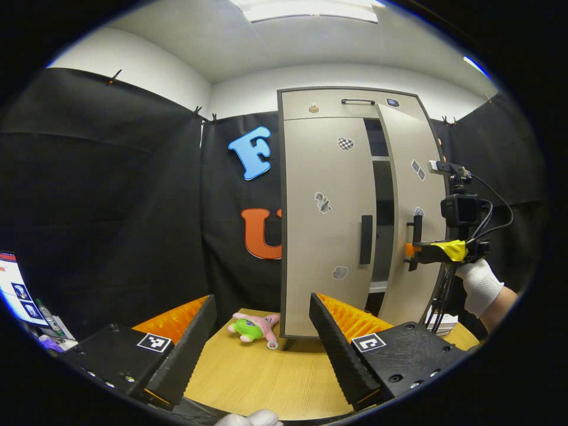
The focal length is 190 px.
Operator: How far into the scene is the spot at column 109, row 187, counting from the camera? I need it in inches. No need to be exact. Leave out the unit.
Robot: 19
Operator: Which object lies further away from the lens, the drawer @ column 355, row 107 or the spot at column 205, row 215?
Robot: spot at column 205, row 215
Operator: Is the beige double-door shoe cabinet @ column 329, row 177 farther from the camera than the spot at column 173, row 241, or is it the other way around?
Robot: spot at column 173, row 241
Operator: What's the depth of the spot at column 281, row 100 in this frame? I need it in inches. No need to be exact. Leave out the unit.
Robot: 20
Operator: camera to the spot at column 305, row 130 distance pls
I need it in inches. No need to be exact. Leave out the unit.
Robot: 20
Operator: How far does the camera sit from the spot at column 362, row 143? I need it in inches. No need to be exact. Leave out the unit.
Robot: 19
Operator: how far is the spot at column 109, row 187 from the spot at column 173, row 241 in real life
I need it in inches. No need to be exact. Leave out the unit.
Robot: 16
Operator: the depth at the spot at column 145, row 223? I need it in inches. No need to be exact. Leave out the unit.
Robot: 25
